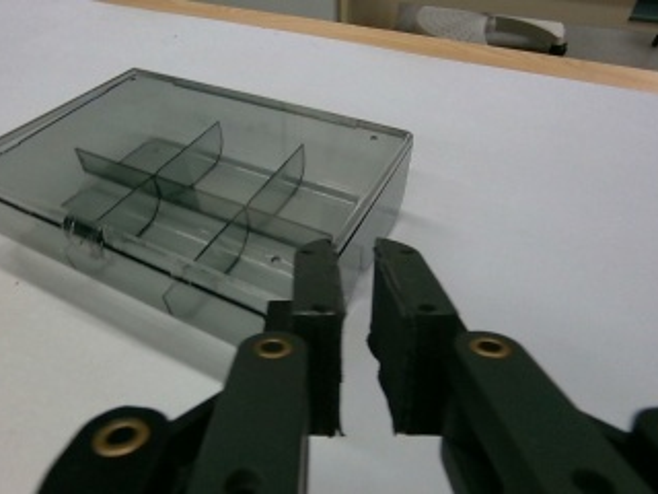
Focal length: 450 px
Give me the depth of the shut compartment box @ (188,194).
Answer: approximately 24.8 cm
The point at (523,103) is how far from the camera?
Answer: approximately 33.1 cm
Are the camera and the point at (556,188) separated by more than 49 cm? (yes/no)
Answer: no
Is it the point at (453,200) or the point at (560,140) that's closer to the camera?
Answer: the point at (453,200)
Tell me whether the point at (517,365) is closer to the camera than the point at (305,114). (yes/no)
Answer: yes
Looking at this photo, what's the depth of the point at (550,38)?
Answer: approximately 172.6 cm
